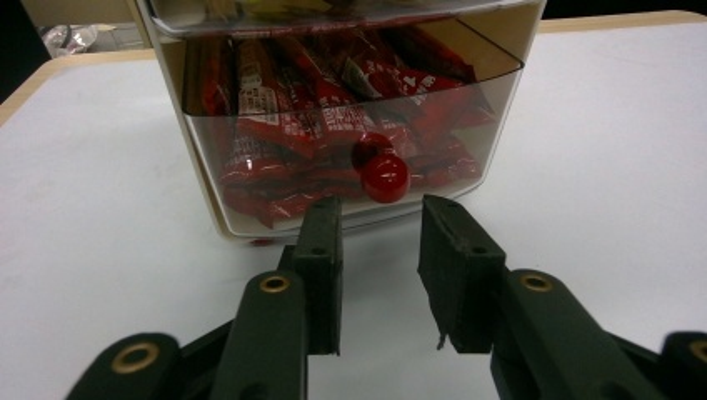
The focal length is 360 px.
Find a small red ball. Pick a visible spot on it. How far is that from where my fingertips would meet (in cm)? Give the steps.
Where the fingertips would meet: at (384, 224), depth ≈ 11.4 cm
Small red ball: at (386, 172), depth ≈ 12.0 cm
Ahead = object depth - fingertip depth = 12.0 - 11.4 = 0.6 cm
Right of the fingertips ≈ 0.1 cm
Down from the fingertips ≈ -1.7 cm
Total distance = sqrt(ahead^2 + right^2 + down^2) = sqrt(0.6^2 + 0.1^2 + (-1.7)^2) = 1.8 cm
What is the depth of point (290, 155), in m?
0.14
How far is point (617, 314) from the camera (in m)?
0.15
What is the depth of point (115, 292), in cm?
15.8
